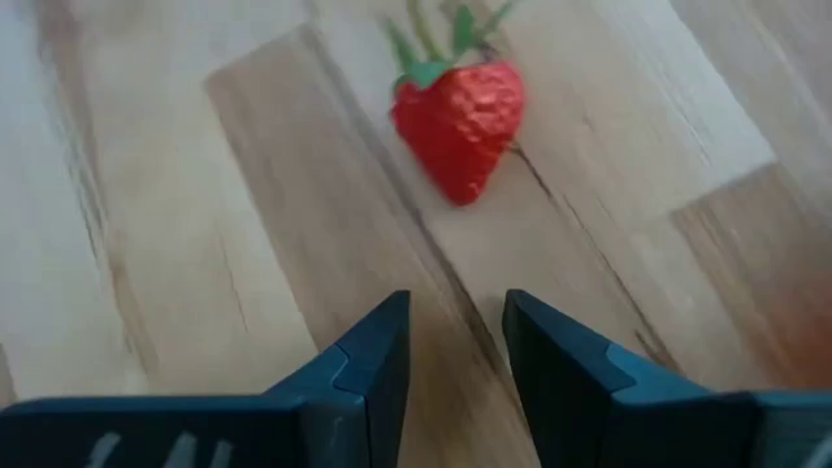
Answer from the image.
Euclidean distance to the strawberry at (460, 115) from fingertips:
0.048 metres
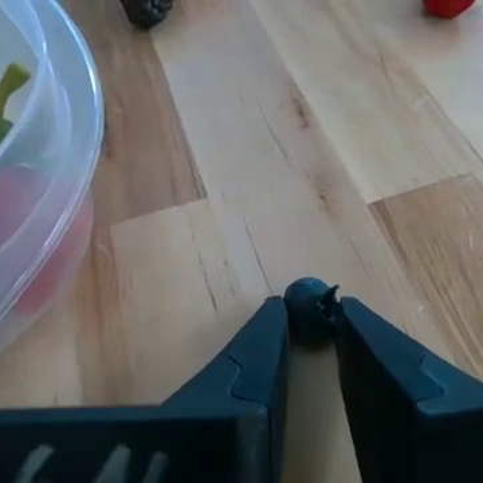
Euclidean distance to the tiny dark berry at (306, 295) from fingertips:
0.007 metres
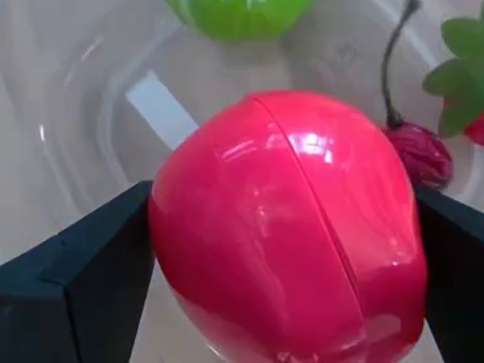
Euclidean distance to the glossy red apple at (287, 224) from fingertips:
0.039 metres
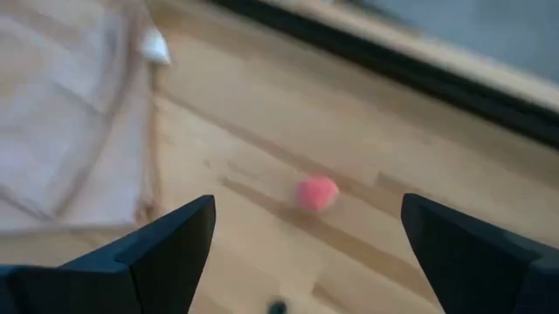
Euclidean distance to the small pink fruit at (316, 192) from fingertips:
0.119 metres
